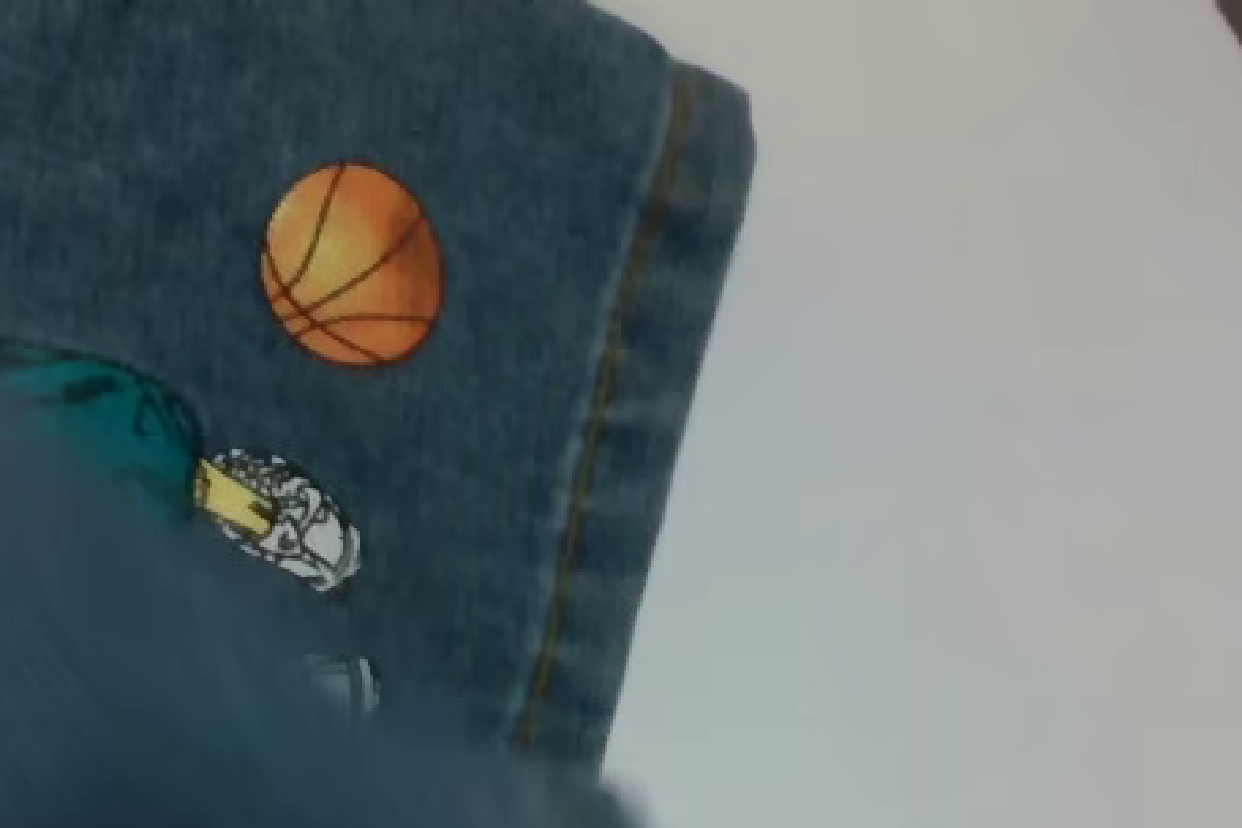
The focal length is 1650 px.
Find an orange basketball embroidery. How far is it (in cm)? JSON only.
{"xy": [352, 251], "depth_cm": 23.1}
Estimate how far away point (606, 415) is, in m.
0.25
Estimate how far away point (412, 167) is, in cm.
23.4
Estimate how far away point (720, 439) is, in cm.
26.3
